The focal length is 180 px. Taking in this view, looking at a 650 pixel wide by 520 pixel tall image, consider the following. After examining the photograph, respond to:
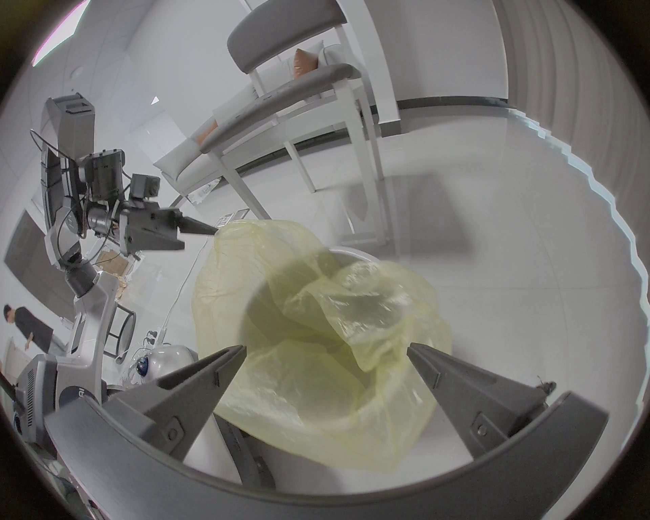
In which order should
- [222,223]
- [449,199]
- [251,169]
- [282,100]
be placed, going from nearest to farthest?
[282,100], [449,199], [222,223], [251,169]

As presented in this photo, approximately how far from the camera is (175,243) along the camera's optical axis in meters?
0.178

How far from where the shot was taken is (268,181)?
1188 millimetres

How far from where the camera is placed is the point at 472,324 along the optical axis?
0.959ft

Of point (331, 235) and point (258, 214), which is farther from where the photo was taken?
point (331, 235)

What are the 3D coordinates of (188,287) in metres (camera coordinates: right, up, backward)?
(-0.735, -0.148, -0.797)

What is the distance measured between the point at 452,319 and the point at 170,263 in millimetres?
1664

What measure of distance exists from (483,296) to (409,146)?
856mm

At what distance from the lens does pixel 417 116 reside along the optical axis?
1.041m

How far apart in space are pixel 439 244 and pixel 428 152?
1.944 feet

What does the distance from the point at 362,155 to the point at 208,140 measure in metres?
0.343

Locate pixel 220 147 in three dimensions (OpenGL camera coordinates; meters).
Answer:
(-0.237, 0.257, -0.321)

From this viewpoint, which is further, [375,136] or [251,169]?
[251,169]

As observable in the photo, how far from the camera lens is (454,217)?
453 mm

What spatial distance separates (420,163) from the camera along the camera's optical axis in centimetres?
67.0

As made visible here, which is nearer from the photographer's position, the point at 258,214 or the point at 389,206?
the point at 258,214

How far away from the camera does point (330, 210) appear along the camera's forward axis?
70.2 centimetres

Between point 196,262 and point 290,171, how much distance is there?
0.861 m

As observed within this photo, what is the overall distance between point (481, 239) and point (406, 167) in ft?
1.574

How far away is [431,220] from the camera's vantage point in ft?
1.578

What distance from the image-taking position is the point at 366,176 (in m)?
0.341

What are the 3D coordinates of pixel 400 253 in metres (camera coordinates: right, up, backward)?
(0.211, 0.018, -0.464)

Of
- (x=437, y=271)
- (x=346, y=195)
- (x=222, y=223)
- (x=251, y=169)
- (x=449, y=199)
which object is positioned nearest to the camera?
(x=437, y=271)
